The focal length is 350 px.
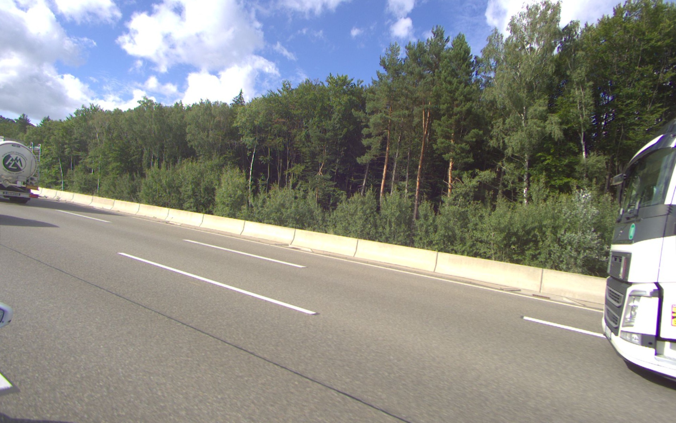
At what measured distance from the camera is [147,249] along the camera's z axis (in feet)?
32.5

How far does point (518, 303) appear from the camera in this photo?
30.2 ft

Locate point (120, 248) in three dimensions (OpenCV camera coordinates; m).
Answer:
(-5.96, 0.72, 9.48)

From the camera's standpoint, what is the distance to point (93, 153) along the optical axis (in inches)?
2533

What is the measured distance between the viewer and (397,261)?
46.2 feet

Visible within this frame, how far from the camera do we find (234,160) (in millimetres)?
55254

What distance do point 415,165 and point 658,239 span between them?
3899 centimetres

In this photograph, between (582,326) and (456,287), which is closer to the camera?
(582,326)

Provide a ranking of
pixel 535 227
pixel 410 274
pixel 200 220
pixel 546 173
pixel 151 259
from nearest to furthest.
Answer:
1. pixel 151 259
2. pixel 410 274
3. pixel 200 220
4. pixel 535 227
5. pixel 546 173

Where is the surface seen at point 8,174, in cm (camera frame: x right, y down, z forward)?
(-1817, -247, 1909)

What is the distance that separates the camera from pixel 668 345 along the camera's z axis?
4488 mm

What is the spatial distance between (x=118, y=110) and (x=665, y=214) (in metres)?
83.5

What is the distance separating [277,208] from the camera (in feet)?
126

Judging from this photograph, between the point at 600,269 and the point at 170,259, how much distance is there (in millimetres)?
27555

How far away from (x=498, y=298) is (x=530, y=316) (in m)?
1.88

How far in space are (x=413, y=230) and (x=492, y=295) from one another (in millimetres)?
20693

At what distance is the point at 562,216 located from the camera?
23997 mm

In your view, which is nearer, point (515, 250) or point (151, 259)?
point (151, 259)

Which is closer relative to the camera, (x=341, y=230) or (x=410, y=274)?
(x=410, y=274)

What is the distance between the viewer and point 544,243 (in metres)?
24.5

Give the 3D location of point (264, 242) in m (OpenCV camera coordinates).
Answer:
(-3.69, 1.01, 17.01)

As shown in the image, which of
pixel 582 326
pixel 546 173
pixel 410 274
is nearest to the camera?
pixel 582 326

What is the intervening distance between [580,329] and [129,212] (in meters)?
26.8
